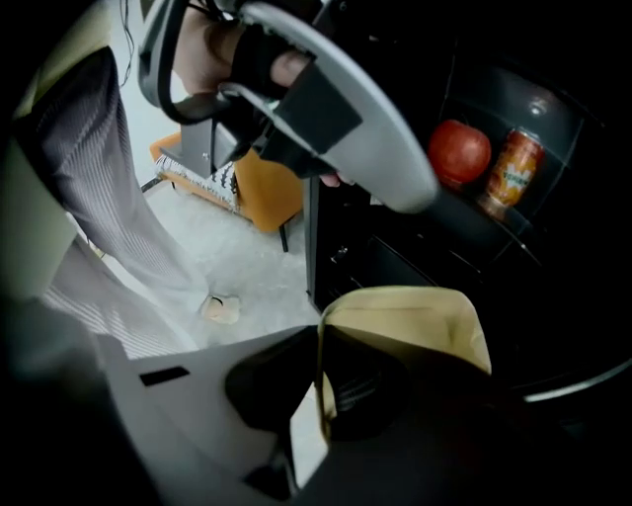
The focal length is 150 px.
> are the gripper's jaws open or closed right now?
it's hard to tell from this dark view.
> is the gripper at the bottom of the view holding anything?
it doesn't look like it's holding anything.
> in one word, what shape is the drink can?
cylindrical
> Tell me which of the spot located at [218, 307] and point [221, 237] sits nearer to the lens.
spot located at [218, 307]
